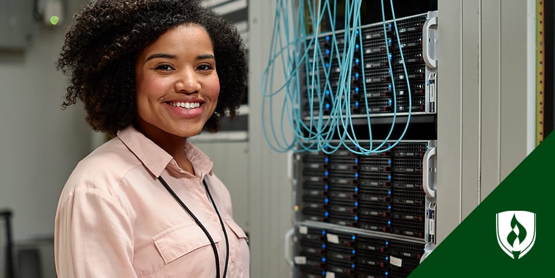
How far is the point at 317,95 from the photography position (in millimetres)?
1990

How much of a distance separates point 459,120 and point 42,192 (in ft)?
11.0

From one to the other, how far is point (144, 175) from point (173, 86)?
9.0 inches

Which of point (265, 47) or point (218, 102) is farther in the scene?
point (265, 47)

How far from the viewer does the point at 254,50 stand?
2328mm

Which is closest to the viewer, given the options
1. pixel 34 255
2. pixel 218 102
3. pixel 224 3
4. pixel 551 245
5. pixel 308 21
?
pixel 551 245

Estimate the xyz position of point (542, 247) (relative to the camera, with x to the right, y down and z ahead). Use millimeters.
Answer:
(656, 268, 1344)

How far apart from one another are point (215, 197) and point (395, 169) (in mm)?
577

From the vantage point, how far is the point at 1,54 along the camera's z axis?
3.83 m

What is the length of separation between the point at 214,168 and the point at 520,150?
60.5 inches

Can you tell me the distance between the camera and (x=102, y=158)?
1.26m

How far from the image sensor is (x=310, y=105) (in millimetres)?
1964

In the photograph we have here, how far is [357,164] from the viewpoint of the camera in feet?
6.12

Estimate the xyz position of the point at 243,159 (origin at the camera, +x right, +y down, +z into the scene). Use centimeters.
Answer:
(-15, 9, 241)

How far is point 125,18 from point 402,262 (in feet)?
3.55

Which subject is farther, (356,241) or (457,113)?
(356,241)

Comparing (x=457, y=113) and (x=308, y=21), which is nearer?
(x=457, y=113)

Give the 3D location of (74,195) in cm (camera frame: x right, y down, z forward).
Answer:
(-44, 12, 118)

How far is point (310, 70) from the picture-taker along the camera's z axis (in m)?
2.03

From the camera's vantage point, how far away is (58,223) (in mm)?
1229

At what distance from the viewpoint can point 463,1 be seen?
58.9 inches

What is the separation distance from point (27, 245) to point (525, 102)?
3447 millimetres

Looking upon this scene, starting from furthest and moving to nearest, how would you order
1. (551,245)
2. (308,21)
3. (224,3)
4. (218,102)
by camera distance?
(224,3) → (308,21) → (218,102) → (551,245)
